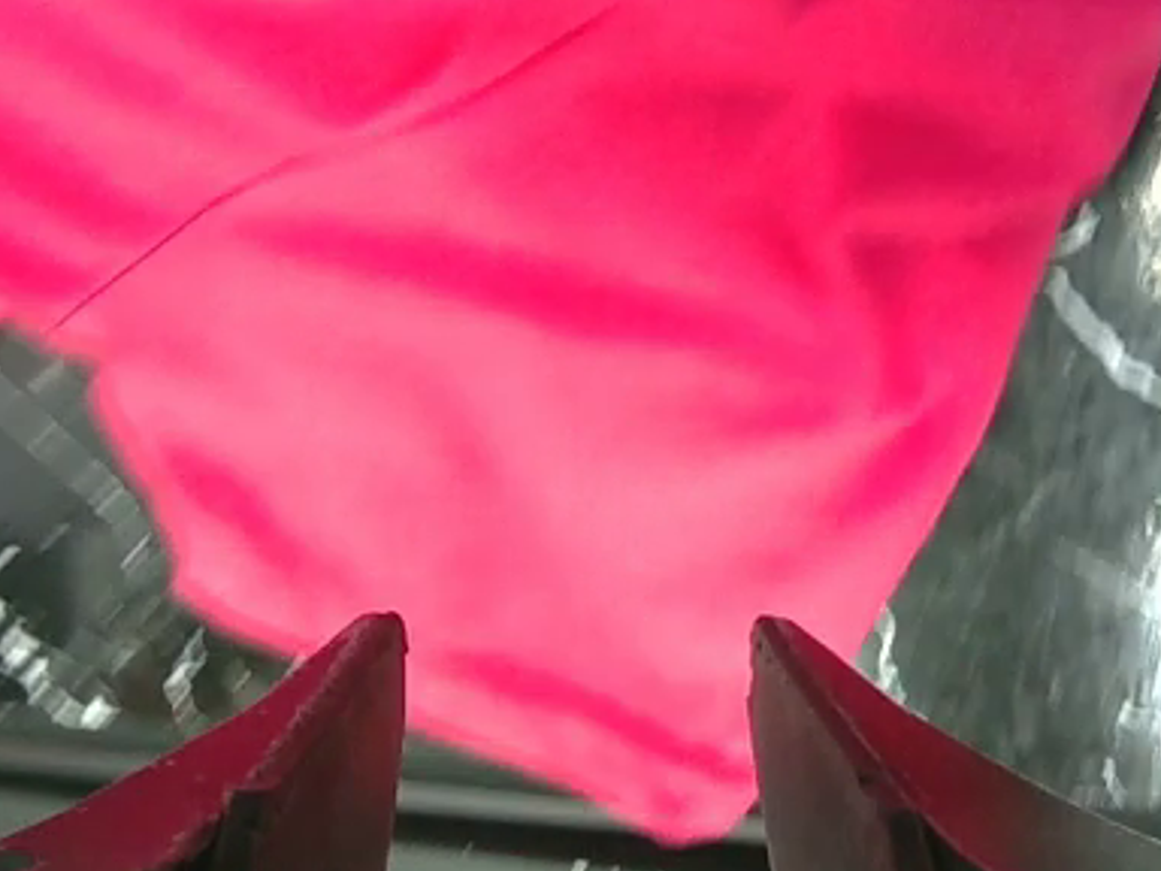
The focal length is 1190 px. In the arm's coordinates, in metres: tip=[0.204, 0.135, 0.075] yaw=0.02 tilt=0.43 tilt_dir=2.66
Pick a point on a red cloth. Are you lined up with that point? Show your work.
Red cloth: pixel (533, 164)
Going straight down, the gripper lands at: (713, 383)
Offset right in the picture ~ -0.030 m
Offset up in the picture ~ 0.034 m
Picture right, in the arm's axes = (cos(yaw), sin(yaw)) = (cos(0.02), sin(0.02)) = (1.000, 0.020)
Picture up, in the arm's axes = (-sin(yaw), cos(yaw)) = (-0.020, 1.000)
Move = offset right * picture right + offset up * picture up = -0.030 * (1.000, 0.020) + 0.034 * (-0.020, 1.000) = (-0.031, 0.033) m
Goal = tip + move = (0.204, 0.135) + (-0.031, 0.033) = (0.173, 0.168) m
Length of the move = sqrt((-0.031)**2 + 0.033**2) = 0.045 m
Lined up (within 0.02 m)? 0.045 >= 0.02, so no
